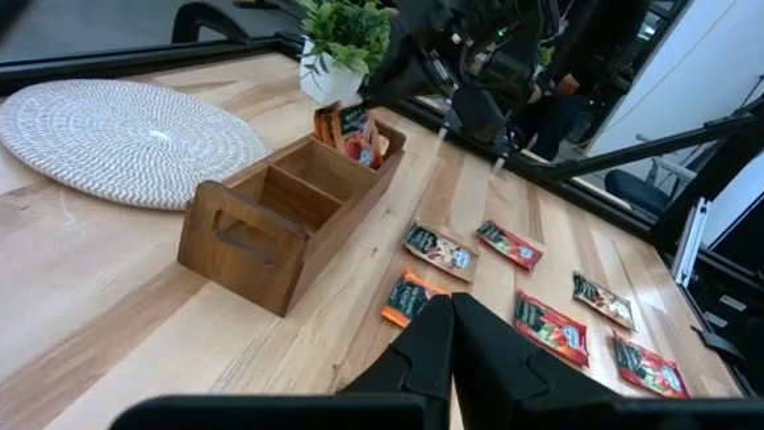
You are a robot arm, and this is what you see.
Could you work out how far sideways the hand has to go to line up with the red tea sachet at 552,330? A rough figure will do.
right: 115 millimeters
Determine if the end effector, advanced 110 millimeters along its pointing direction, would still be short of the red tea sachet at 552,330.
yes
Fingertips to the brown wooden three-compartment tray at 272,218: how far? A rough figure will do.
165 millimeters
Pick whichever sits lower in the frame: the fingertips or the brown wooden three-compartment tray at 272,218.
the fingertips
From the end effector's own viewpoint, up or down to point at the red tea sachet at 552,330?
down
